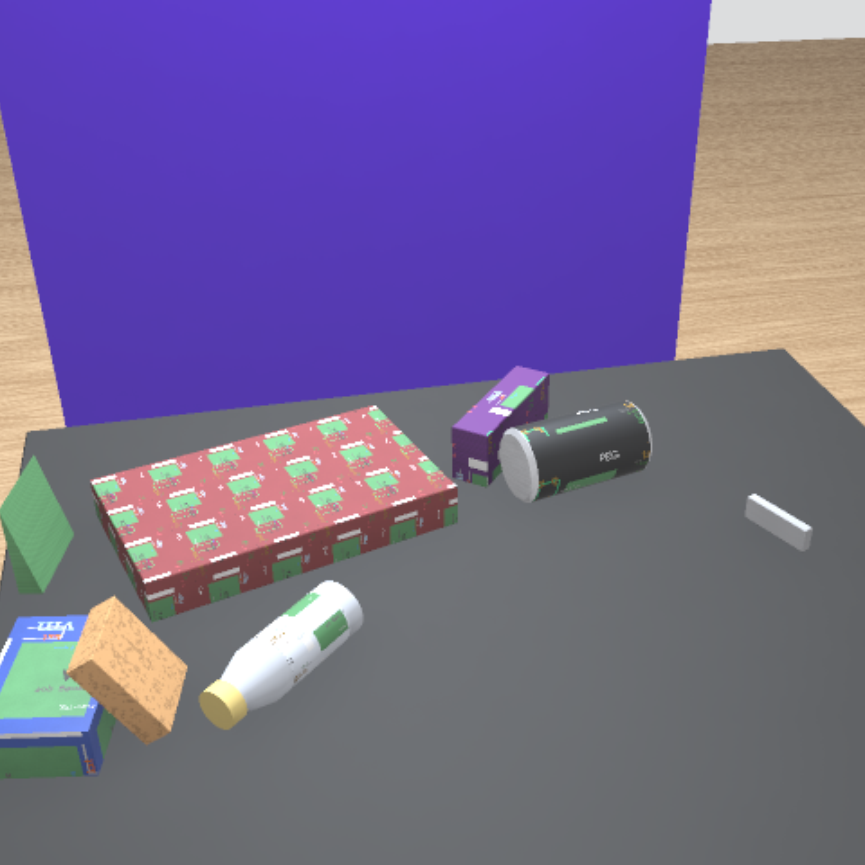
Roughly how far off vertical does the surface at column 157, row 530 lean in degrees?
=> 90
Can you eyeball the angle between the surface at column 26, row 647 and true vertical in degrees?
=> 90
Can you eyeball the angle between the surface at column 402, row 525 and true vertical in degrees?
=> 0
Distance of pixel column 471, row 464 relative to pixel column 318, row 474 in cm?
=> 13.6
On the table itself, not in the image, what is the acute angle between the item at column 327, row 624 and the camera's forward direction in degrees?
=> 36
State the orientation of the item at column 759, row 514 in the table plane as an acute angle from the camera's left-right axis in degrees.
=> 56
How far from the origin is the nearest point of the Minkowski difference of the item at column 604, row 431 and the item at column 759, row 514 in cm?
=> 9.3
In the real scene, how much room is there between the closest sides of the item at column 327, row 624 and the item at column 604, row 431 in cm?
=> 20.4
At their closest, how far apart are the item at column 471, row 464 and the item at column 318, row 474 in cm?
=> 2.9
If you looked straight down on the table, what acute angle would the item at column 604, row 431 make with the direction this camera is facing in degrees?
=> 66
